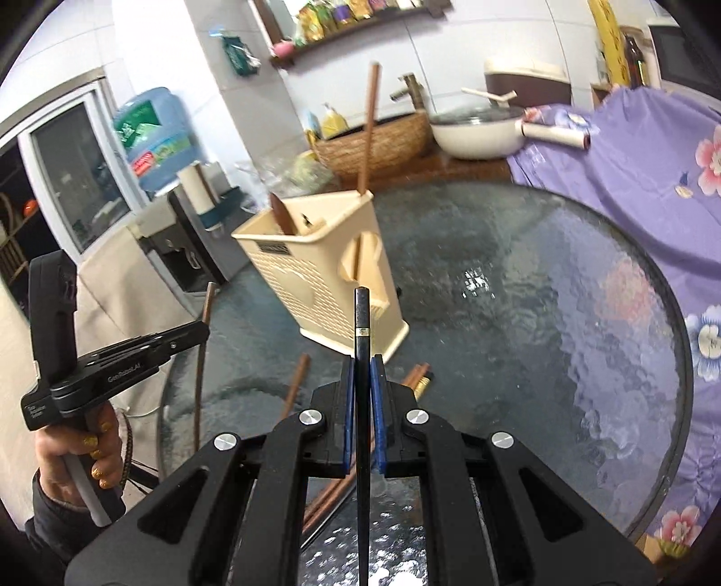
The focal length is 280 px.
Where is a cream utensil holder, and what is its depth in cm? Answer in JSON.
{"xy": [309, 267], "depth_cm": 20.8}
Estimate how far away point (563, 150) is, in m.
0.461
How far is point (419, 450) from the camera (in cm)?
6.5
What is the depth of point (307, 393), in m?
0.279
